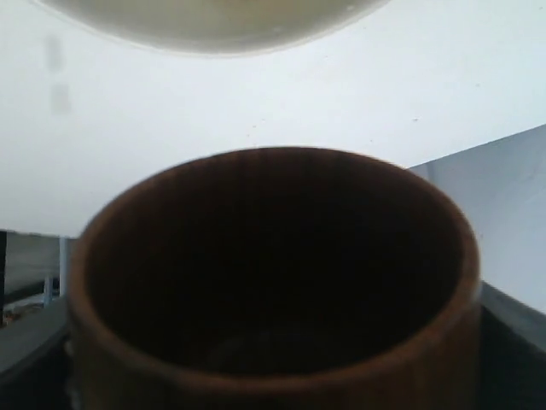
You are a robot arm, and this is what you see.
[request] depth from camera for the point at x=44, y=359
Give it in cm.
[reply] 7.1 centimetres
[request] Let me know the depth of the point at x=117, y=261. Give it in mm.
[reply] 92 millimetres
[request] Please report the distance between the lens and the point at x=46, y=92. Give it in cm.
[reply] 23.4 centimetres
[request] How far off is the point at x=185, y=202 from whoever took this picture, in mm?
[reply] 105 millimetres
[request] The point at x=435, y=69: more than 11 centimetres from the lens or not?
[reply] yes
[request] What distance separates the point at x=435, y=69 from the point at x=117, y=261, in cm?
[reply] 22.1 centimetres
